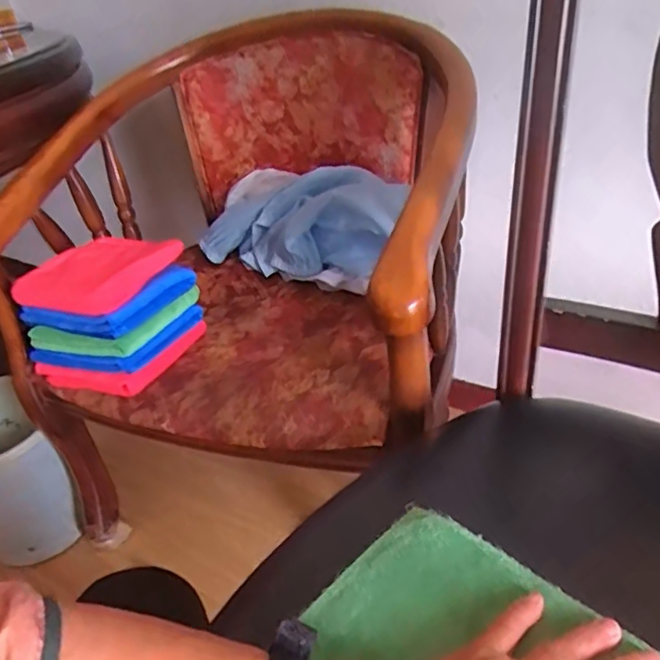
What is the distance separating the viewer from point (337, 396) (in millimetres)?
698

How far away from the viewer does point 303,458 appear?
69.9 centimetres

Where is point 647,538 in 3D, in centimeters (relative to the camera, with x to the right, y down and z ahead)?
(33.3, 21.9, 62.3)

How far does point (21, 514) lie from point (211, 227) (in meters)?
0.641

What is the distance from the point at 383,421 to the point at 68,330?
1.393 ft

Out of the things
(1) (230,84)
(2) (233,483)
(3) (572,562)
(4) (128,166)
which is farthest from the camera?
(2) (233,483)

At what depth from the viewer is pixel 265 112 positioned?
3.217 ft

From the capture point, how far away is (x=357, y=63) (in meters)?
0.927

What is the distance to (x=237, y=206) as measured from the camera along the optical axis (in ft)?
3.407

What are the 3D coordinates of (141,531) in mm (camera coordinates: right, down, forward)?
(-389, 414, 1220)

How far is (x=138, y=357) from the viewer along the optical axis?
76.0 centimetres

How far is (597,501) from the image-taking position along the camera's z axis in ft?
2.126

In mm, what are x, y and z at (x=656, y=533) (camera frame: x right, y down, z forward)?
(339, 212, 615)

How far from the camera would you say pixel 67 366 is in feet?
2.632

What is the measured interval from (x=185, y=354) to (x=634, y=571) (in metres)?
0.613

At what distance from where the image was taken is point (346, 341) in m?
0.783

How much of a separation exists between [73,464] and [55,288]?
40.2 centimetres

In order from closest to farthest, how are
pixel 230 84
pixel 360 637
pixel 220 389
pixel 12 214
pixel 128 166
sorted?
pixel 360 637 < pixel 220 389 < pixel 12 214 < pixel 230 84 < pixel 128 166

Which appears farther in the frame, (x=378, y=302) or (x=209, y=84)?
(x=209, y=84)

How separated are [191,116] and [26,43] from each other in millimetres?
984

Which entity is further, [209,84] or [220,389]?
[209,84]

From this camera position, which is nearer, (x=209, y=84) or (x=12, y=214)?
(x=12, y=214)

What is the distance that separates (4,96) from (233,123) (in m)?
0.353
